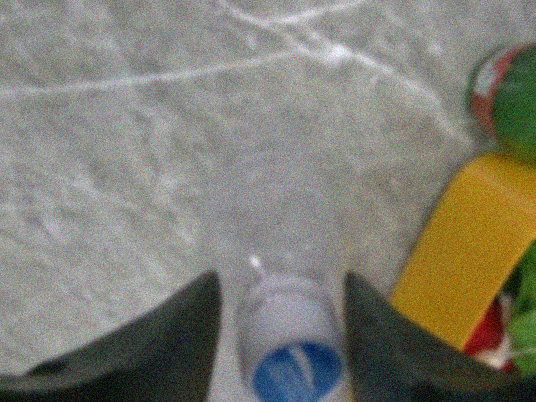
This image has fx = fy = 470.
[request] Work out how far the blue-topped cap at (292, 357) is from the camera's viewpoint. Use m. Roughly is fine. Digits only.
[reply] 0.12
